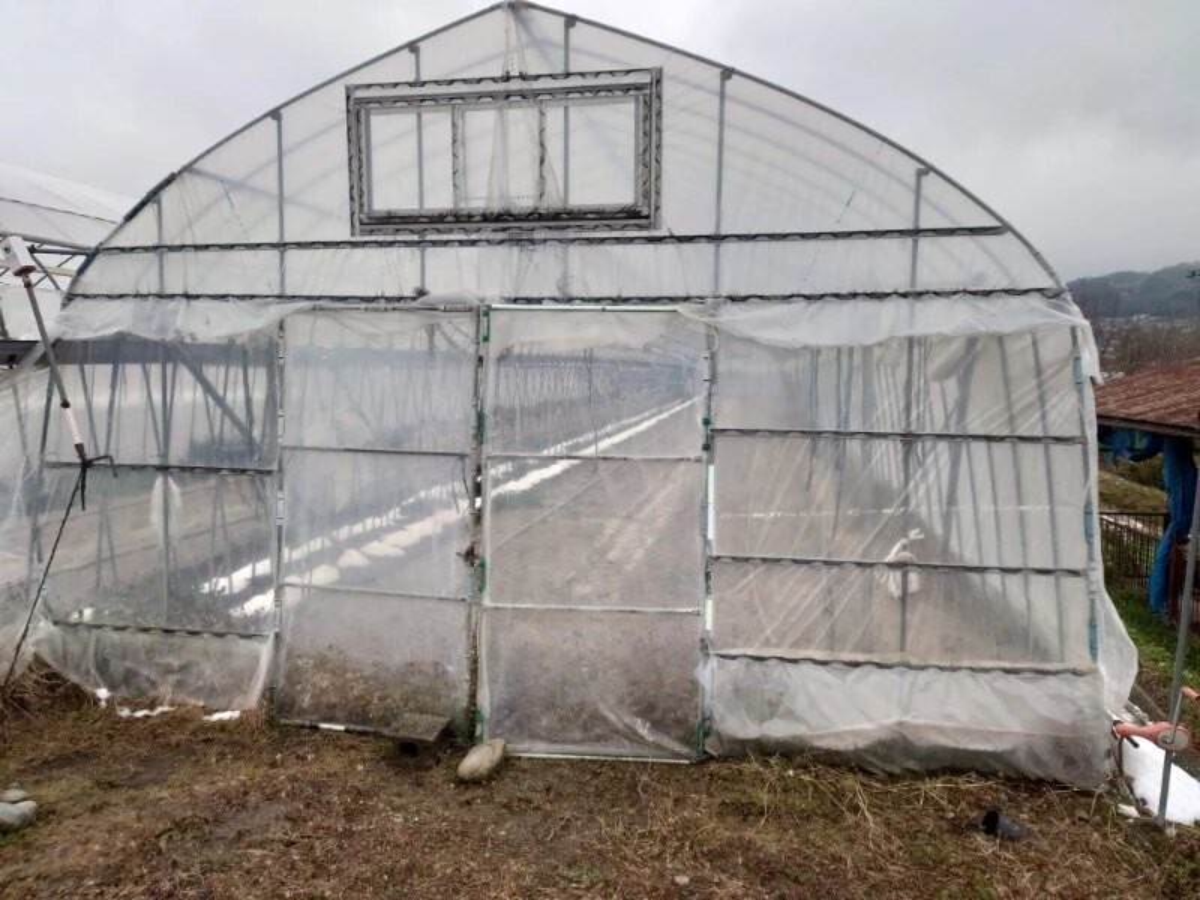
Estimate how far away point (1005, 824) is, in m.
4.438
